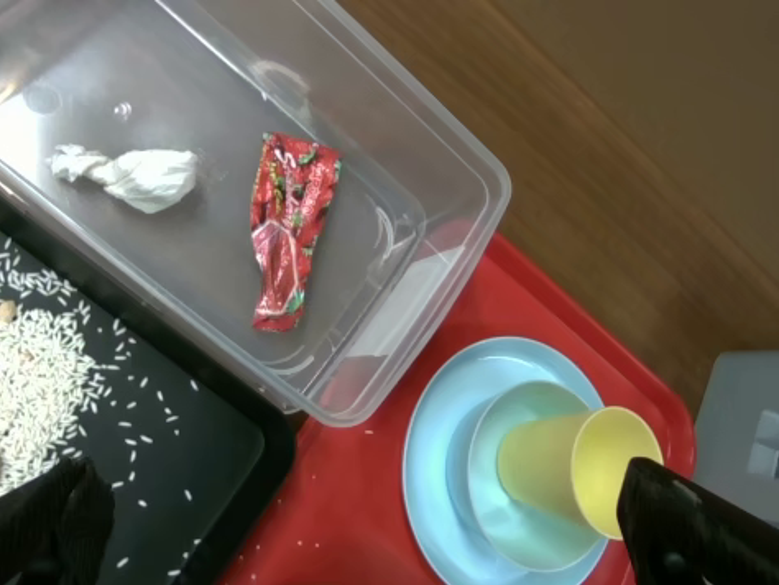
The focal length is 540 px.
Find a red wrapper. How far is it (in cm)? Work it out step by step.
Location: (296, 178)
Endpoints: (251, 227), (316, 241)
Apparent span = sqrt((316 - 251)**2 + (241 - 227)**2) = 66 px
Actual span ~ 4.2 cm
Distance from the camera = focal length * actual span / apparent span = 540 * 4.2 / 66 = 34.4 cm
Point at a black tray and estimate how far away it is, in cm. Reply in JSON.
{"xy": [227, 454], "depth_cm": 32.0}
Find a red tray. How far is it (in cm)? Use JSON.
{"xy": [334, 541], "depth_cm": 33.3}
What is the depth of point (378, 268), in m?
0.382
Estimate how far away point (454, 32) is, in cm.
46.8
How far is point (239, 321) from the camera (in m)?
0.339
